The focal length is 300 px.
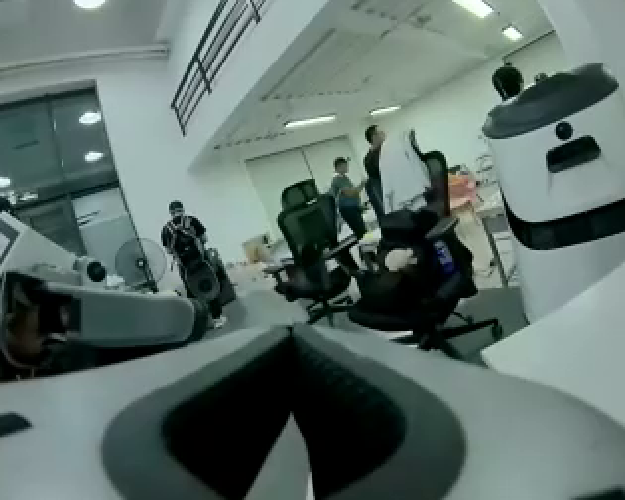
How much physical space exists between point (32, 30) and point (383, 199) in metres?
5.54

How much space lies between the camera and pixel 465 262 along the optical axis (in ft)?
4.28

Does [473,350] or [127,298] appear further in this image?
[473,350]

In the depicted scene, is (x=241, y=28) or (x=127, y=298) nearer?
(x=127, y=298)

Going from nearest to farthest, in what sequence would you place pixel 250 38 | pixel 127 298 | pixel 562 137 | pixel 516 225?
pixel 127 298, pixel 562 137, pixel 516 225, pixel 250 38

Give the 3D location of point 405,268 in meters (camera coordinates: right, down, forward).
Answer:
(0.410, 0.090, 1.317)

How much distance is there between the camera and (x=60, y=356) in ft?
0.48

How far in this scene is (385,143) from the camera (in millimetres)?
1511

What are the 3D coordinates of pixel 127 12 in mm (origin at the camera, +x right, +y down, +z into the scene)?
(-2942, -3611, 3250)

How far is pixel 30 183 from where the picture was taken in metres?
3.60

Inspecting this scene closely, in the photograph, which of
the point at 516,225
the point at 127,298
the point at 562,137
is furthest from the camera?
the point at 516,225

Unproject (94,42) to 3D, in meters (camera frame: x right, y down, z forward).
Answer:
(-3.721, -3.326, 3.499)

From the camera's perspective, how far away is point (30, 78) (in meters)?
3.18

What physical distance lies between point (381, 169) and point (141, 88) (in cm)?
494.3

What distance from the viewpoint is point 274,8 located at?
213.8 cm

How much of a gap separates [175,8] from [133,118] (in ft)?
6.54

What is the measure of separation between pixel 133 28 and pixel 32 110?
2273 millimetres

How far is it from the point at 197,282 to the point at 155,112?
3645 mm

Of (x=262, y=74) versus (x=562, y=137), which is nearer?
(x=562, y=137)

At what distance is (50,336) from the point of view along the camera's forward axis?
0.14 m

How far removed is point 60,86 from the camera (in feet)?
11.63

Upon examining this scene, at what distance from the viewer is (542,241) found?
0.86 metres

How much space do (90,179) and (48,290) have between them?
17.836 ft
